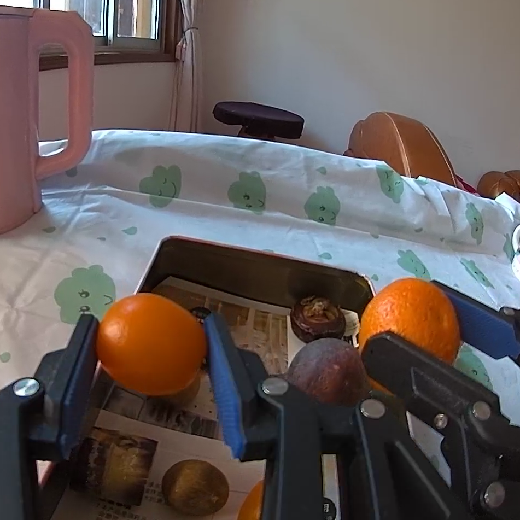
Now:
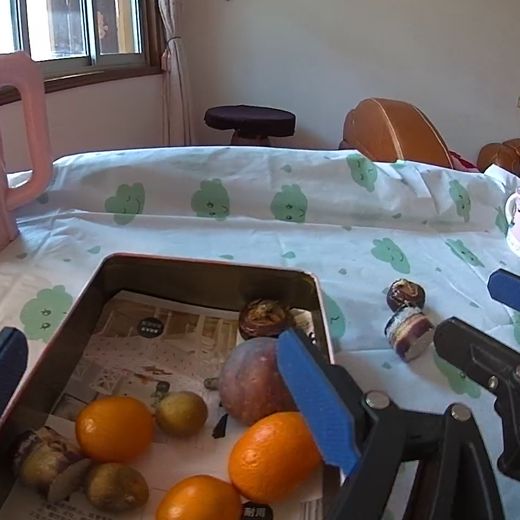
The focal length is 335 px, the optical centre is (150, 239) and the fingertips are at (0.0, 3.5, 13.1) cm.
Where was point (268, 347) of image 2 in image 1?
[340, 353]
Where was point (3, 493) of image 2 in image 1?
[54, 502]
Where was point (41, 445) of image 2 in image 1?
[110, 443]
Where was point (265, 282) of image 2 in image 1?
[312, 280]
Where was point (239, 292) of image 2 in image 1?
[287, 288]
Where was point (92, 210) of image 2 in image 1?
[125, 189]
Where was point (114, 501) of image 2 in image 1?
[198, 501]
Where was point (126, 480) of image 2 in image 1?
[215, 478]
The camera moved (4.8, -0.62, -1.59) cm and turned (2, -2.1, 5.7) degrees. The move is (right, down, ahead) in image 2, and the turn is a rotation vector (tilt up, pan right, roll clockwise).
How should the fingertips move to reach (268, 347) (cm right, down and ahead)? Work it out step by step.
Same point in image 1: (340, 353)
Lens distortion: too large to triangulate
Depth by eye ≈ 15.4 cm
Right of the camera ≈ 5.9 cm
Down from the camera ≈ 5.4 cm
Offset = (right, down, depth) − fingertips = (5.9, 5.4, 15.4) − (0.0, 3.5, 13.1) = (5.9, 1.9, 2.3) cm
Would closing now pinch that exact spot? no
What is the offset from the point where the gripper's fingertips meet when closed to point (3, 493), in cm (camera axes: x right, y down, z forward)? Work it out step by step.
Same point in image 1: (54, 502)
Lens distortion: too large to triangulate
Depth by eye ≈ 11.8 cm
Right of the camera ≈ -7.3 cm
Down from the camera ≈ 12.6 cm
Offset = (right, down, depth) − fingertips = (-7.3, 12.6, 11.8) − (0.0, 3.5, 13.1) = (-7.3, 9.1, -1.3) cm
Would closing now pinch that exact spot? no
